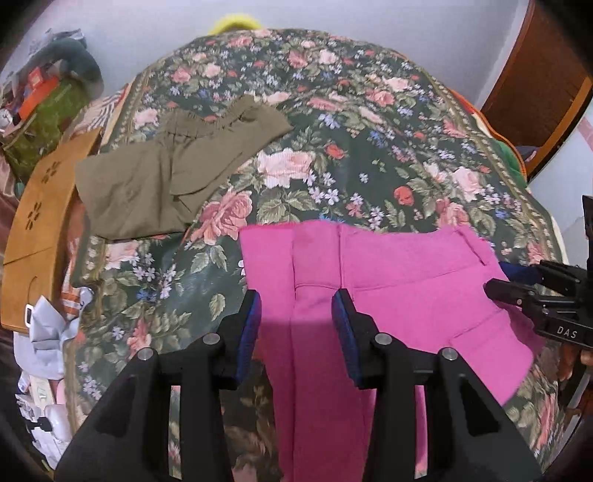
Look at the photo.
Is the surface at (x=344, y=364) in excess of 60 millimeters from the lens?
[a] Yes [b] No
a
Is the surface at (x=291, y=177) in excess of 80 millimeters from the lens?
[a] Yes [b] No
a
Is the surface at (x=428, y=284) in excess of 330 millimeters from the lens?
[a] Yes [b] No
b
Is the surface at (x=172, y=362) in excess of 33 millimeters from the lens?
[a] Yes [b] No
a
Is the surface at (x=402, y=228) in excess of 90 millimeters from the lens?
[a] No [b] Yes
b
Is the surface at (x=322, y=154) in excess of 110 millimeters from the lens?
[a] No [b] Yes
b
